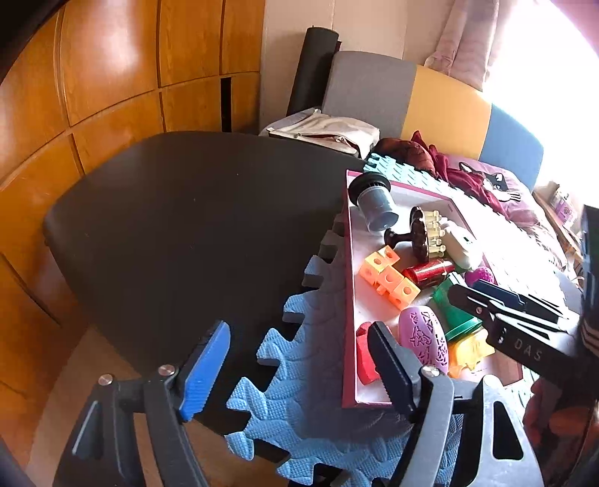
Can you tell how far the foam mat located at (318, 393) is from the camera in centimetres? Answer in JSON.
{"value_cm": 15.0}
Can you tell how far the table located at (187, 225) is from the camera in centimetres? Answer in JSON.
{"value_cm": 27.7}
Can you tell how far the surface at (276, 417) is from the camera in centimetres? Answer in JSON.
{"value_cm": 13.5}
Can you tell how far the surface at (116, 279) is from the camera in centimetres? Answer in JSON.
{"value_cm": 21.2}
